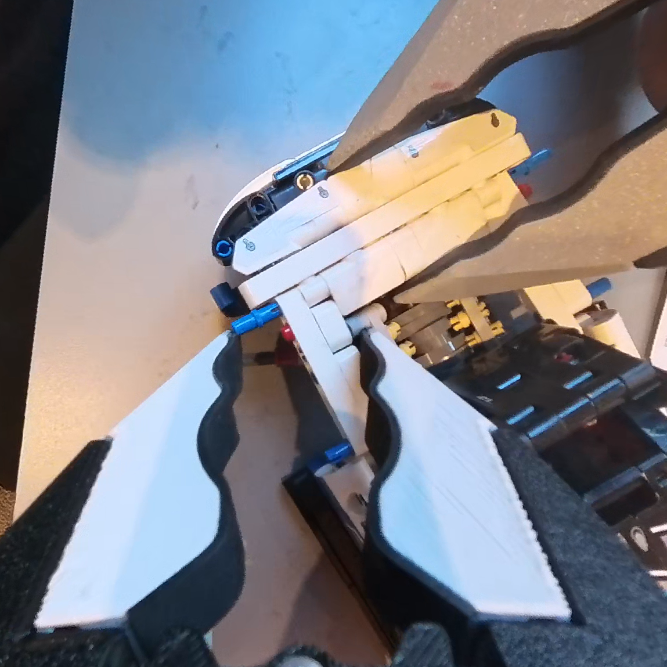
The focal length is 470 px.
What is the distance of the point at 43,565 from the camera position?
6.2 centimetres

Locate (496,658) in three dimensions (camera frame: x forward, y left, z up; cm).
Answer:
(5.6, -2.1, -4.2)

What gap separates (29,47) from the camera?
0.716 feet

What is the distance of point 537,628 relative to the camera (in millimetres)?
58

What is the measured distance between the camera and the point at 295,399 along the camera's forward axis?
18.6 centimetres

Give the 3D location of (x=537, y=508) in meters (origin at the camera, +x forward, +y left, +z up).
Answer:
(0.078, -0.034, -0.031)

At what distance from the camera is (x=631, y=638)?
58 millimetres

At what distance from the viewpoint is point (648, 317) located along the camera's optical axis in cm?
20.5

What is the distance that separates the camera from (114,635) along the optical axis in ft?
0.178

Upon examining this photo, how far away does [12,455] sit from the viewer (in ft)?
0.866

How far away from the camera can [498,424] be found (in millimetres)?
114

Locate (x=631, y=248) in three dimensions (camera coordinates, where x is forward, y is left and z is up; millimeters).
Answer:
(121, -71, 18)
